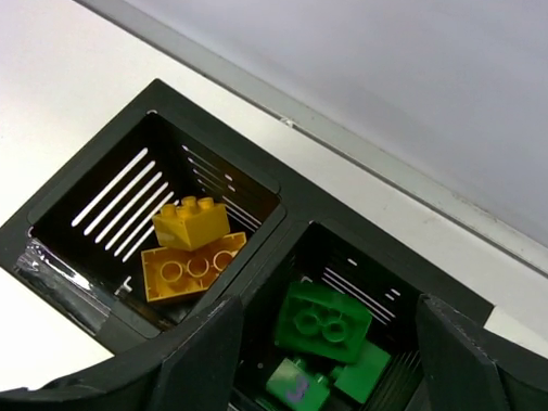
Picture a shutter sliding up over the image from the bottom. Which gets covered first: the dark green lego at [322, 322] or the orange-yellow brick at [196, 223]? the dark green lego
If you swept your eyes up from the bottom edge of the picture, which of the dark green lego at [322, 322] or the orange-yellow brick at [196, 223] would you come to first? the dark green lego
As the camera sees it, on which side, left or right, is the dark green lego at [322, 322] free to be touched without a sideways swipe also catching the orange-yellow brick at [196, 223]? right
